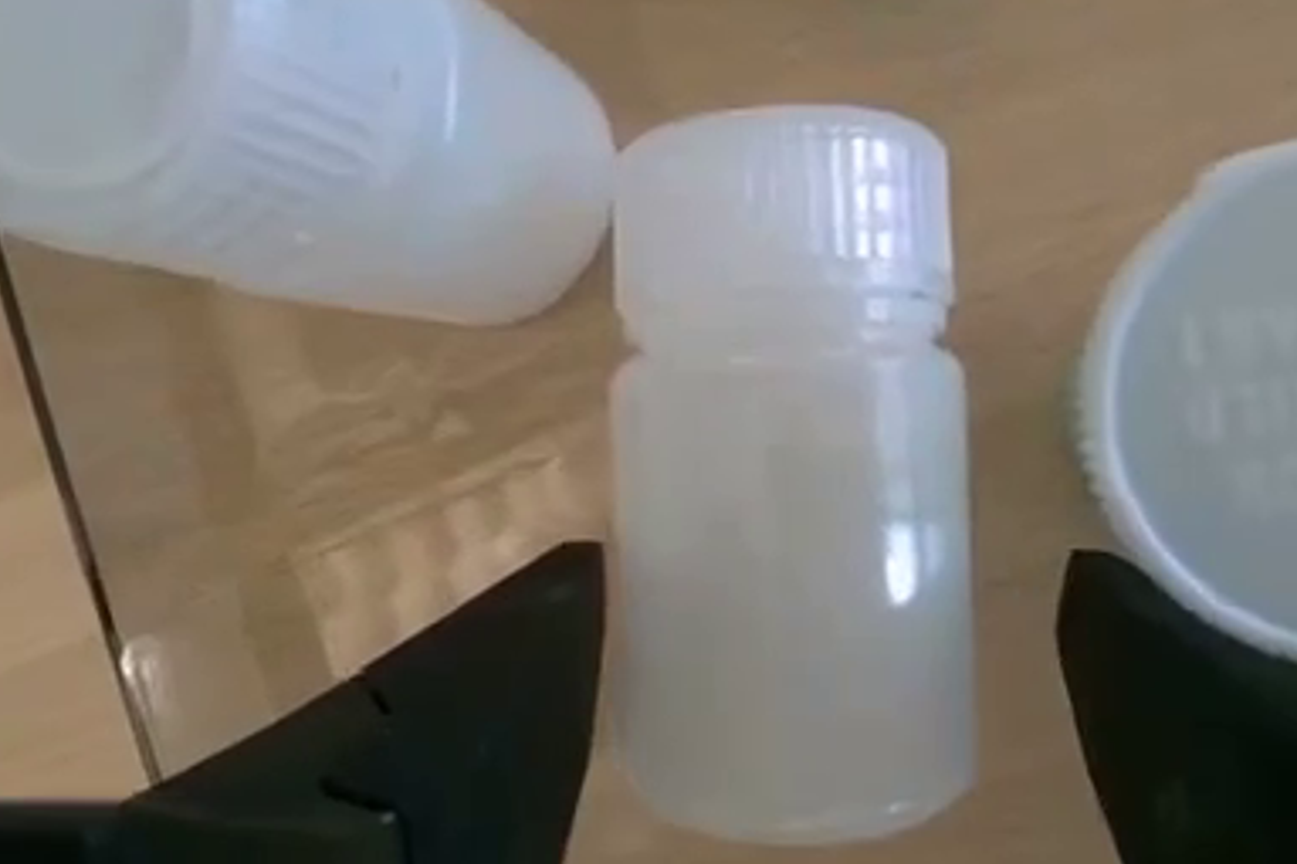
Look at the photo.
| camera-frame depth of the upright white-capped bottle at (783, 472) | 0.09 m |
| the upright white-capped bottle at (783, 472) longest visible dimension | 0.06 m |
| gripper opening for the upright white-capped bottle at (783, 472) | 0.03 m |
